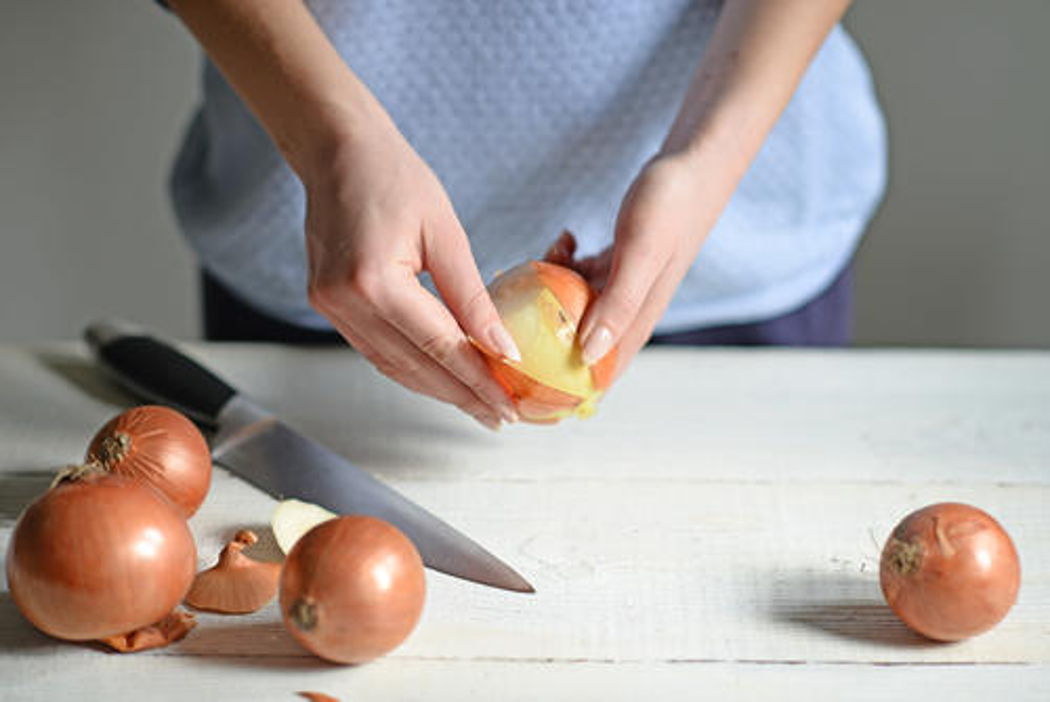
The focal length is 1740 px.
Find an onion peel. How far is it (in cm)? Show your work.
Pixel: (154, 633)
Endpoints: (101, 642), (196, 621)
Apparent size = sqrt((196 - 101)^2 + (642 - 621)^2) = 97 px
True size ≈ 4.3 cm
Depth = focal length * true size / apparent size = 1740 * 4.3 / 97 = 77.1 cm
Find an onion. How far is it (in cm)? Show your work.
Pixel: (547, 343)
Endpoints: (530, 261), (563, 417)
Apparent size = sqrt((563 - 530)^2 + (417 - 261)^2) = 159 px
True size ≈ 7.7 cm
Depth = focal length * true size / apparent size = 1740 * 7.7 / 159 = 84.3 cm
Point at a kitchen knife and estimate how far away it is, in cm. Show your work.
Pixel: (282, 452)
Endpoints: (85, 335), (530, 591)
Apparent size = sqrt((530 - 85)^2 + (591 - 335)^2) = 513 px
True size ≈ 26.8 cm
Depth = focal length * true size / apparent size = 1740 * 26.8 / 513 = 90.9 cm
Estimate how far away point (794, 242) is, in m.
1.071
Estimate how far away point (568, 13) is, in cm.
96.5
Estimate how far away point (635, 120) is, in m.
1.005
